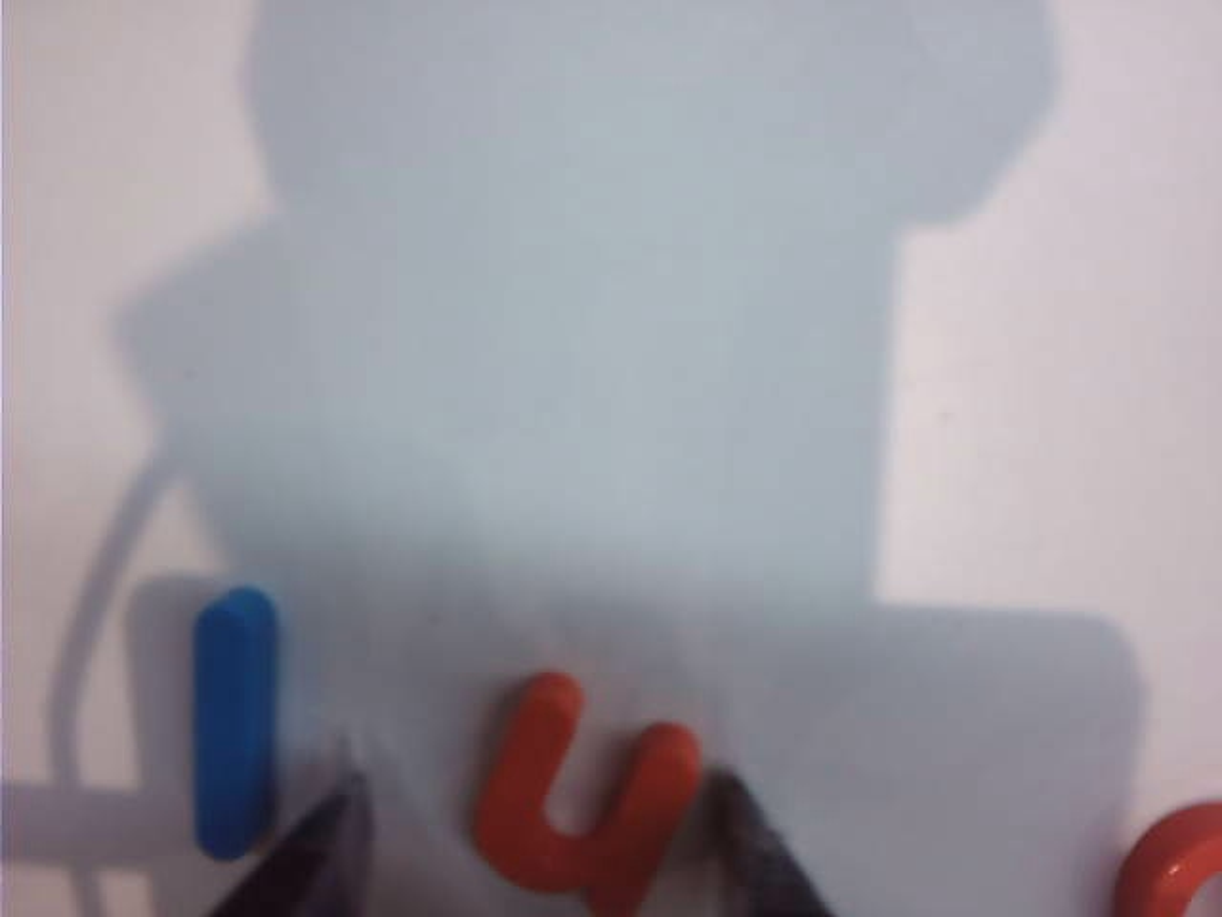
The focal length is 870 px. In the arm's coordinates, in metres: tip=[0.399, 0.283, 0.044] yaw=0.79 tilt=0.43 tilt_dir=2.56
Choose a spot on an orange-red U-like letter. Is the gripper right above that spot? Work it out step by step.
Orange-red U-like letter: pixel (613, 860)
Where the gripper would land: (541, 792)
Offset right in the image ≈ 0.008 m
Offset up in the image ≈ -0.008 m
Image right, in the arm's axes = (cos(yaw), sin(yaw)) = (cos(0.79), sin(0.79)) = (0.704, 0.710)
Image up, in the arm's axes = (-sin(yaw), cos(yaw)) = (-0.710, 0.704)
Move = offset right * image right + offset up * image up = 0.008 * (0.704, 0.710) + (-0.008) * (-0.710, 0.704) = (0.011, 0.000) m
Target = tip + move = (0.399, 0.283) + (0.011, 0.000) = (0.410, 0.283) m
Length of the move = sqrt(0.011^2 + 0.000^2) = 0.011 m
Lined up (within 0.02 m)? 0.011 < 0.02, so yes
